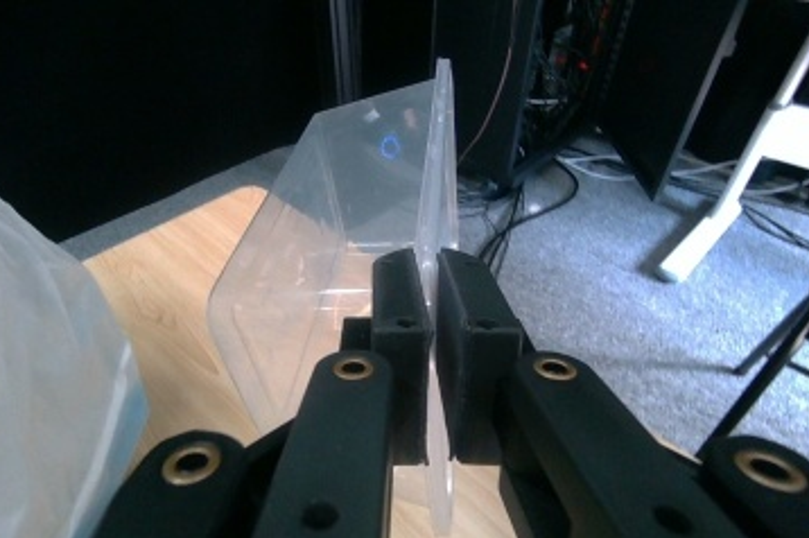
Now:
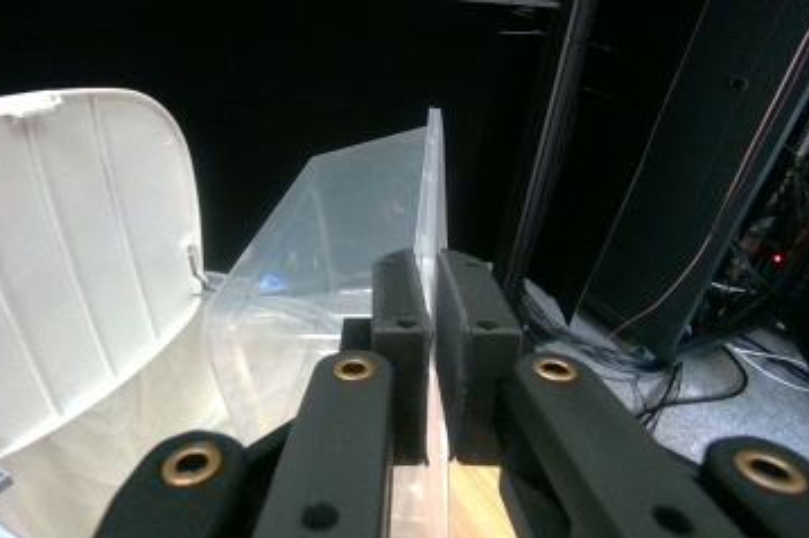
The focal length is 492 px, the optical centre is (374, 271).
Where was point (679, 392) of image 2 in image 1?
[523, 211]
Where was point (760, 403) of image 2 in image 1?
[590, 201]
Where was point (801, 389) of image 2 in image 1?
[619, 180]
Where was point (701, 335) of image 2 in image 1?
[532, 154]
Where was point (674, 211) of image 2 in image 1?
[477, 33]
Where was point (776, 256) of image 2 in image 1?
[582, 64]
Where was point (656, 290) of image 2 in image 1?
[481, 119]
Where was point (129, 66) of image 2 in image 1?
out of view
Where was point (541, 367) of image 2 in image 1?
on the gripper
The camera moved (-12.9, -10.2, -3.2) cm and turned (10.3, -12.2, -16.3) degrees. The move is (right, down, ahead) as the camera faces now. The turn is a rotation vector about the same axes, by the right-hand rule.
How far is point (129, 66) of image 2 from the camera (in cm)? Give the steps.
Match in image 1: out of view, so can't triangulate
Estimated depth ≈ 98.2 cm
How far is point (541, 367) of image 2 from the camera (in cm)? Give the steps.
Match in image 1: it moves with the camera, so can't triangulate
Estimated depth ≈ 7.3 cm
